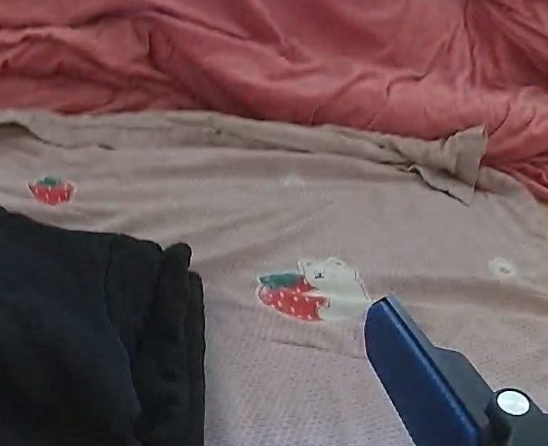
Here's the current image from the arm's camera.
What's the distance between point (439,162) and point (61,45) (centimeters)? Reply in plain English.
Answer:
That's roughly 57.1 centimetres.
Give me the depth of point (146,424). In centimeters, please. Reply in plain English.
Answer:
It's about 22.8 centimetres away.
Point (113,430) is how far from the camera (centimeters)? Reply in plain English.
Answer:
The depth is 20.9 centimetres.
how far away is point (139,188) from the camera in this shot
In centimeters, please. Reply in plain English.
Answer:
Maybe 51.3 centimetres.
For this image, determine the depth of point (454,249). In centimeters, please. Reply in plain English.
Answer:
The depth is 49.1 centimetres.
